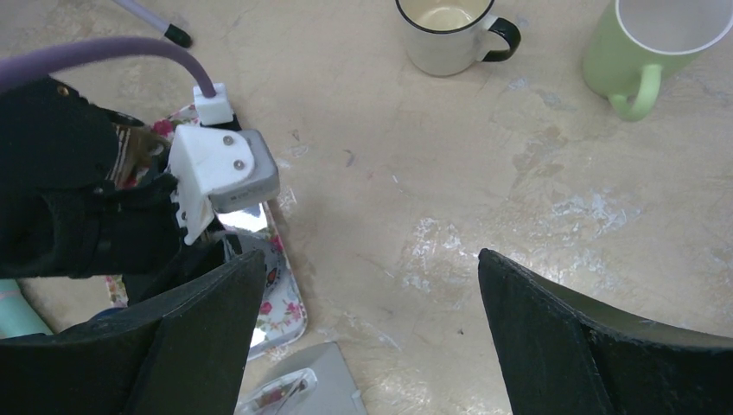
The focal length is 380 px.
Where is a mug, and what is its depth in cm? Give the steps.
Pixel: (446, 45)
Edge pixels: (404, 38), (520, 38)
Size in pixels = 520 - 404 = 116 px
True size ≈ 10.4 cm
Depth = focal length · true size / size in pixels = 380 · 10.4 / 116 = 34.1 cm
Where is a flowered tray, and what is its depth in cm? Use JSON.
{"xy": [283, 317], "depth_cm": 39.5}
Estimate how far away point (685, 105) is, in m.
0.36
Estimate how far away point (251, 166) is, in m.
0.22
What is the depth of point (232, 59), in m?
0.45
